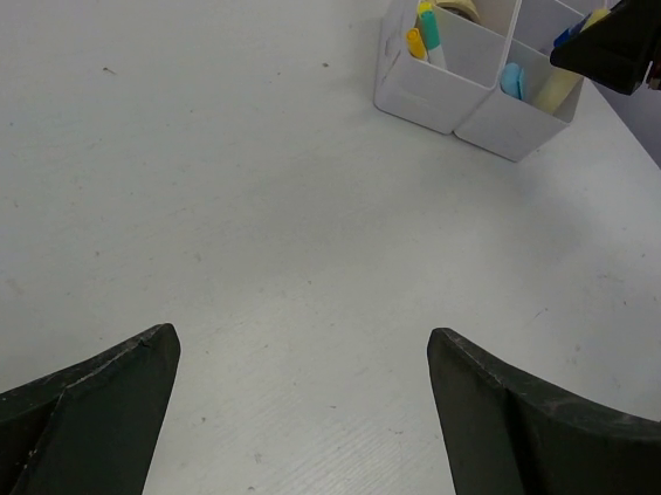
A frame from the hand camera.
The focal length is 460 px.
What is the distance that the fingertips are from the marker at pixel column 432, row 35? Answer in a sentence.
Right now, the marker at pixel column 432, row 35 is 36.4 cm from the gripper tips.

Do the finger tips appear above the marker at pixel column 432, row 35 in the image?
No.

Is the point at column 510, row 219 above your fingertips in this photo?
Yes.

